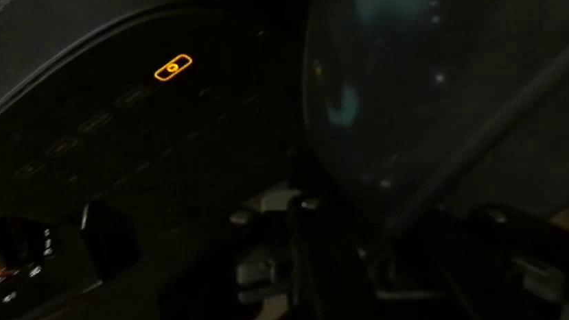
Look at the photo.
how much behind the orange light @ (172, 68) is the spot at (166, 188) About 0.131 m further away.
Depth reading at the spot at (71, 23)? Its depth is about 0.255 m.
Tell me the distance from the viewpoint to the spot at (31, 56). About 0.263 m.
If I'm looking through this camera, how far away is the spot at (93, 181)? The camera is 0.363 m from the spot at (93, 181).
What's the camera depth reading for the spot at (137, 142)? About 0.333 m.
what is distance of the spot at (92, 3) to the camera I'd say 0.254 m.
camera to the spot at (79, 114) distance pls It's 0.289 m away.
